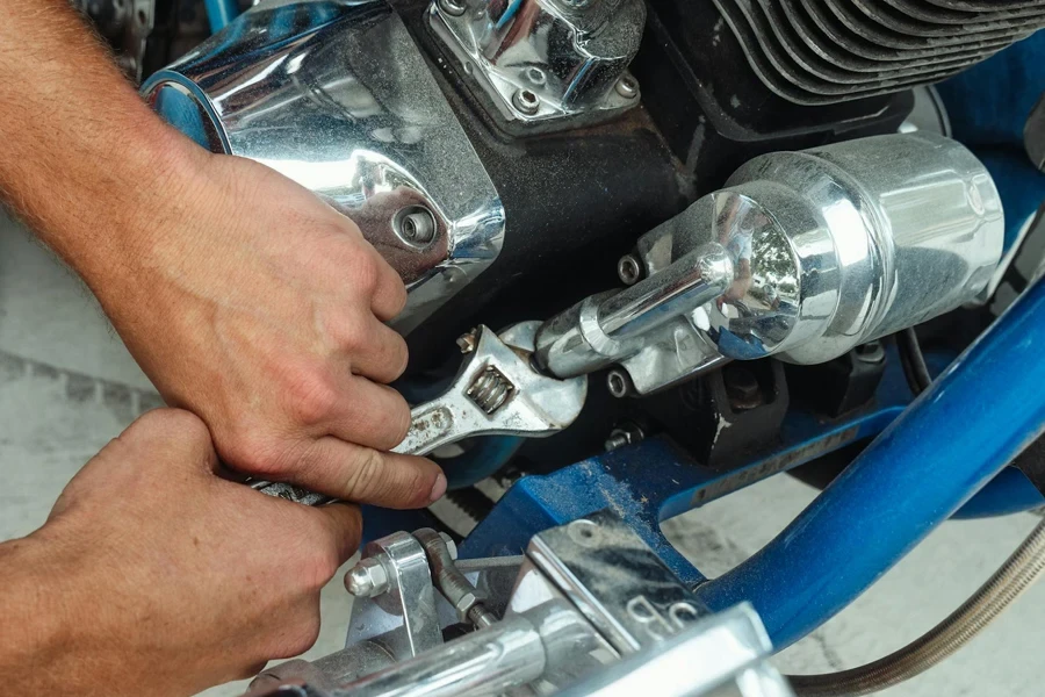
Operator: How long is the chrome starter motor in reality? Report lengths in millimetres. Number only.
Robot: 187
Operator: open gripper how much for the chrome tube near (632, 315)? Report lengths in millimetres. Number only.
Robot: 23
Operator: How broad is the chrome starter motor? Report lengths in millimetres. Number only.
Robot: 82
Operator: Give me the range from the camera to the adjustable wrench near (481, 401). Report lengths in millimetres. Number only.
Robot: 633
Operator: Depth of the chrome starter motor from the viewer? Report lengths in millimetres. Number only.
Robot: 563
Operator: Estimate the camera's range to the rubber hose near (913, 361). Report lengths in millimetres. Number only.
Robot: 744
